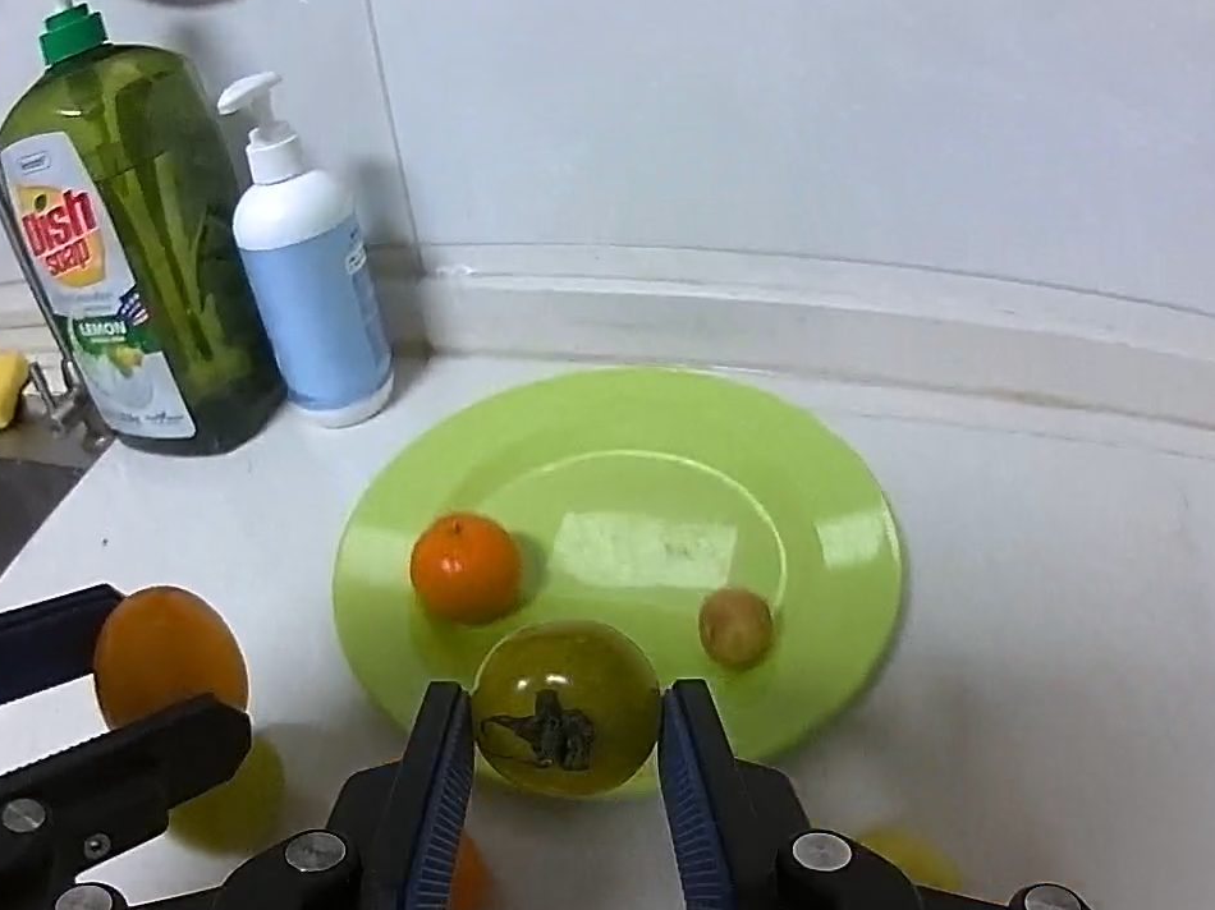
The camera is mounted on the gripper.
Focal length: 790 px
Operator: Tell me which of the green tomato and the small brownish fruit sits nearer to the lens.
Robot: green tomato
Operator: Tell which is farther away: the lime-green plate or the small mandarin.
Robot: lime-green plate
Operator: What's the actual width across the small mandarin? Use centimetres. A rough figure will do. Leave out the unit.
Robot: 4
